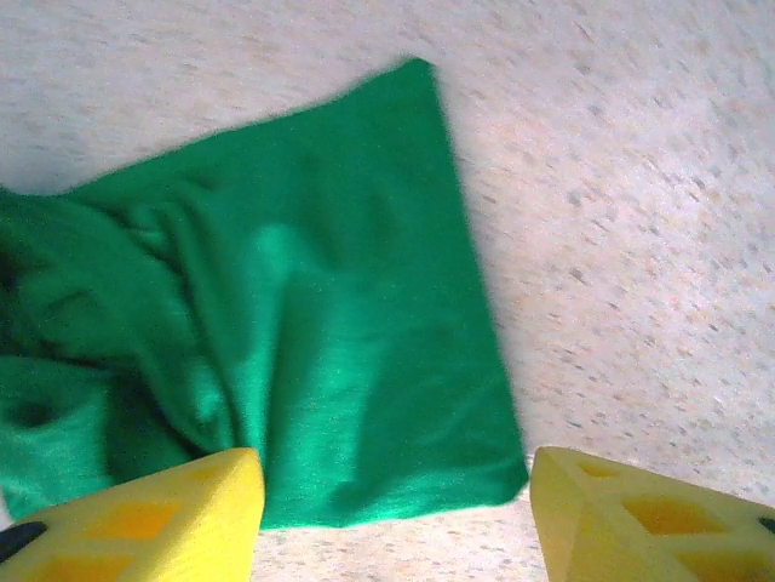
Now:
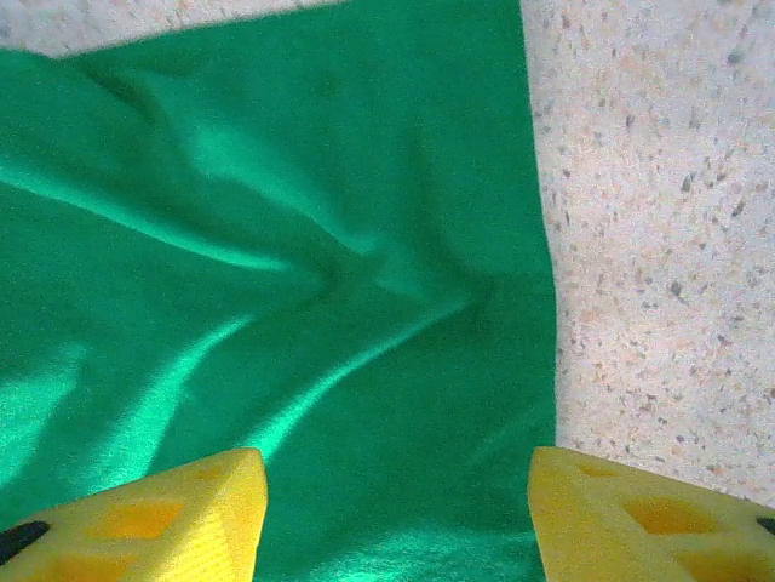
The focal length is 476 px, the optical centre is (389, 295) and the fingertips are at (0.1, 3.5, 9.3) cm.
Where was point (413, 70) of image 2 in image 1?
[371, 148]
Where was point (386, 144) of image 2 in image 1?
[361, 204]
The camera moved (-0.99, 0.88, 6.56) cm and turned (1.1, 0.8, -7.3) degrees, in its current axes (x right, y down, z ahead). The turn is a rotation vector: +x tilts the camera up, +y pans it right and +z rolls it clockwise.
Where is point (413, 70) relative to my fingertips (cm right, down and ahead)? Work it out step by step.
In image 1: (371, 148)
Lens distortion: small
With the camera's turn undone = (371, 148) rotated by (-1.1, -0.8, 7.3) degrees = (383, 156)
Parallax in y = 156 - 70 = 86 px
Pixels from centre = 156 - 295 = -139 px
Depth = (focal length * move down - pixels from centre * move ahead) / parallax = (476 * 0.88 - (-139) * 6.56) / 86 = (418.88 - (-911.84)) / 86 = 1330.72 / 86 = 15.5 cm
Right of the camera = (x - centre x) * depth / focal length = (413 - 389) * 15.5 / 476 = 0.8 cm
Down from the camera = (y - centre y) * depth / focal length = (70 - 295) * 15.5 / 476 = -7.3 cm
Offset = (right, down, depth) - fingertips = (0.8, -7.3, 15.5) - (0.1, 3.5, 9.3) = (0.7, -10.8, 6.2) cm
Between the fingers? no
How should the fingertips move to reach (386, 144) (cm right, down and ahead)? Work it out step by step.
In image 1: (361, 204)
Lens distortion: small
With the camera's turn undone = (361, 204) rotated by (-1.1, -0.8, 7.3) degrees = (366, 210)
Parallax in y = 210 - 144 = 66 px
Pixels from centre = 210 - 295 = -85 px
Depth = (focal length * move down - pixels from centre * move ahead) / parallax = (476 * 0.88 - (-85) * 6.56) / 66 = (418.88 - (-557.6)) / 66 = 976.48 / 66 = 14.8 cm
Right of the camera = (x - centre x) * depth / focal length = (386 - 389) * 14.8 / 476 = -0.1 cm
Down from the camera = (y - centre y) * depth / focal length = (144 - 295) * 14.8 / 476 = -4.7 cm
Offset = (right, down, depth) - fingertips = (-0.1, -4.7, 14.8) - (0.1, 3.5, 9.3) = (-0.2, -8.2, 5.5) cm
Between the fingers? no
